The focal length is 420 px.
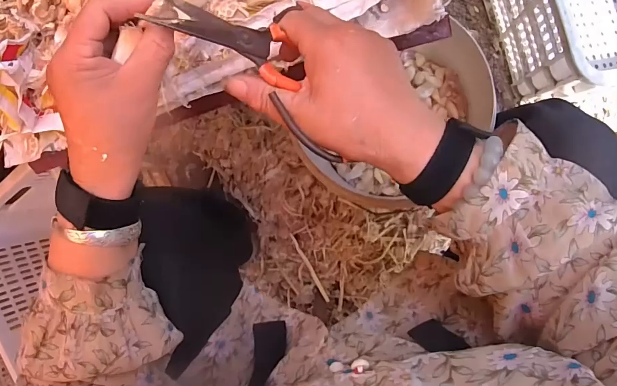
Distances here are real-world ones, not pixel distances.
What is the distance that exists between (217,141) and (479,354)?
1.926 feet

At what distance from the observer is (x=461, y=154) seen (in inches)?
9.45

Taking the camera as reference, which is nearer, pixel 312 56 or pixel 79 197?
pixel 79 197

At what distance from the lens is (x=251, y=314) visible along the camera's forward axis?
402mm

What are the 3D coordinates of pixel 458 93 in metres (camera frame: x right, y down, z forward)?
(0.232, -0.146, 0.593)

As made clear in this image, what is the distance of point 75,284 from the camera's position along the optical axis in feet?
0.750

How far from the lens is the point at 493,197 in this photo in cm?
23.0

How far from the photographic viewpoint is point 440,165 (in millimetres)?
241

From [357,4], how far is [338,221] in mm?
437

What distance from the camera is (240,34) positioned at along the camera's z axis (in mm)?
240

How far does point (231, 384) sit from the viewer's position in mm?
351

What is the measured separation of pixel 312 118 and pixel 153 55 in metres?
0.101

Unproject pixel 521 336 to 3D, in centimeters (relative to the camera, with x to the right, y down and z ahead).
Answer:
(16.7, 11.1, 27.7)

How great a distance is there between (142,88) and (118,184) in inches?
2.31

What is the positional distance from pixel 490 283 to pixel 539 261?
0.036 meters

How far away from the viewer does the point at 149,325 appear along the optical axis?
26.7 cm

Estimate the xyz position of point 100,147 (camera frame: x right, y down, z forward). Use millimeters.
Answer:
(-115, -24, 210)

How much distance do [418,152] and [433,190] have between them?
0.085 ft

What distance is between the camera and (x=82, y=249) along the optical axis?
0.225 metres
